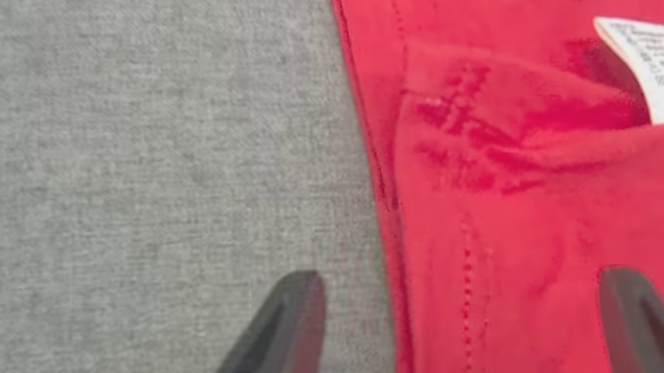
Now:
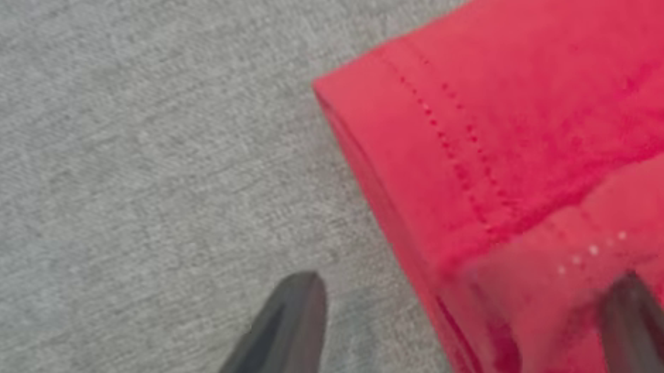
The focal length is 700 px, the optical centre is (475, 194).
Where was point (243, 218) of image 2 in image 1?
[219, 9]
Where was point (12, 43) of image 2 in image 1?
out of view
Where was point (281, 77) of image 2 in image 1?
out of view
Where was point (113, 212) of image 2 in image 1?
out of view
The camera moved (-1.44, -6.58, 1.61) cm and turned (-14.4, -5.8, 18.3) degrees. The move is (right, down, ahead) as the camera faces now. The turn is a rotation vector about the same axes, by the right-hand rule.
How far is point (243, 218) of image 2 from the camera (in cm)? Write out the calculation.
In image 1: (219, 9)
Lens distortion: small
With the camera's turn undone = (219, 9) rotated by (14.4, 5.8, -18.3) degrees = (202, -95)
Parallax in y = -95 - 218 = -313 px
Pixels from centre = -95 - 194 = -289 px
Depth = (focal length * move down - pixels from centre * move ahead) / parallax = (700 * (-6.58) - (-289) * 1.61) / (-313) = (-4606 - (-465.29)) / (-313) = -4140.71 / (-313) = 13.2 cm
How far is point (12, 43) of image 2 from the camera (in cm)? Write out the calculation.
In image 1: out of view, so can't triangulate
Estimated depth ~ 13.6 cm
